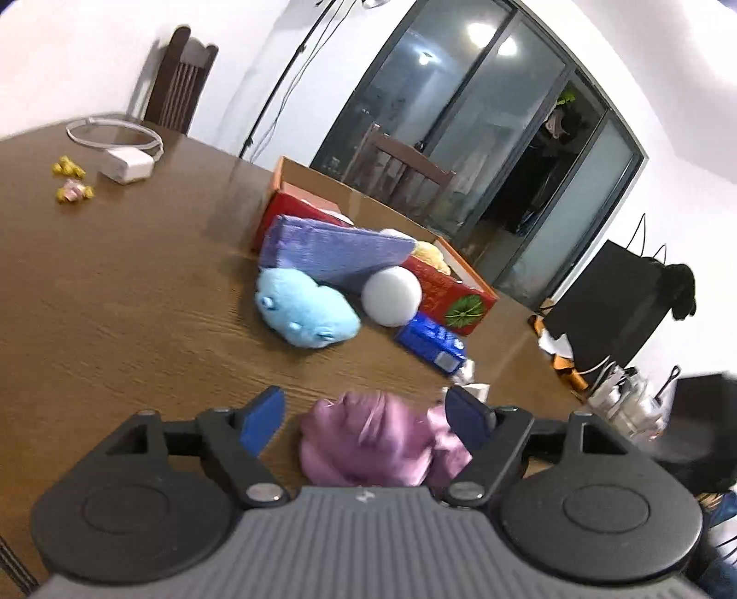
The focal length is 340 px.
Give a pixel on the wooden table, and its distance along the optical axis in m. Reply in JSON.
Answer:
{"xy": [114, 285], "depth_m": 0.196}

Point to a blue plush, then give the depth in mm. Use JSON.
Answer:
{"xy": [305, 314], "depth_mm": 246}

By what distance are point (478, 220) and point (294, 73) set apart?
5.508ft

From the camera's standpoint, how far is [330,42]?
4.877 ft

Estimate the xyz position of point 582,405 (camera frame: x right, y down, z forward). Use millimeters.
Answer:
(411, 186, 543)

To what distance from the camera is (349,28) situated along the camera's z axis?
1450mm

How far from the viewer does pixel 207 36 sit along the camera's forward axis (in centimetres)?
73.8

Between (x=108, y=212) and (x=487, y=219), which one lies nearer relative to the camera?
(x=108, y=212)

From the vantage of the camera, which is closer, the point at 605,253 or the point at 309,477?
the point at 309,477

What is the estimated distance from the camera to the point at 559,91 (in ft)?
6.051

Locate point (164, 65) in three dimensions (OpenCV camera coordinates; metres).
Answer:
(-0.453, -0.541, 0.525)

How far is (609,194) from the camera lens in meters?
2.350

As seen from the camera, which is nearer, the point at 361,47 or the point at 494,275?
the point at 361,47

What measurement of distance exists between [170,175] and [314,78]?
1.634 m

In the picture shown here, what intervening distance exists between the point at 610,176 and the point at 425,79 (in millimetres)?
1807

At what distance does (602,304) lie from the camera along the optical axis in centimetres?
69.9

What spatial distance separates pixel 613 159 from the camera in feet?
7.122

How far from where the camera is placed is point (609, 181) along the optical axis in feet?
7.501

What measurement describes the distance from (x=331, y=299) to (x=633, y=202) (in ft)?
10.862
